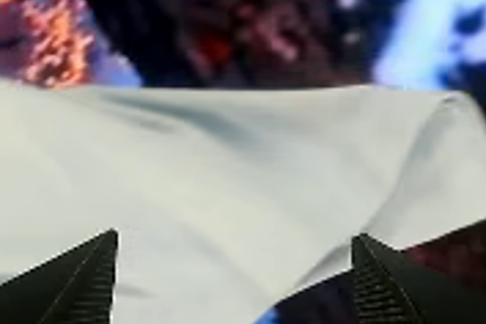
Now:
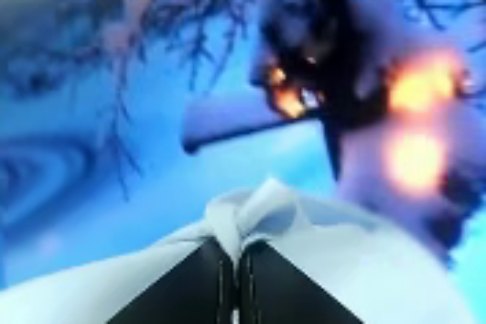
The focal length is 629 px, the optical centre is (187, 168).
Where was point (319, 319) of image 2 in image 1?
on the gripper
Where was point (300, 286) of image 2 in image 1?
on the gripper
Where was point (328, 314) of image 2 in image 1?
on the gripper
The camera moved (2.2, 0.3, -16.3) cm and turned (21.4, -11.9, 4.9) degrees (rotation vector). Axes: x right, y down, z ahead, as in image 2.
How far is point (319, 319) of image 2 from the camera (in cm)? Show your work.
In image 1: it moves with the camera, so can't triangulate
Depth ≈ 11.9 cm
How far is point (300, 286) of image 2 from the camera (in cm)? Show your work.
In image 1: it moves with the camera, so can't triangulate
Depth ≈ 13.5 cm
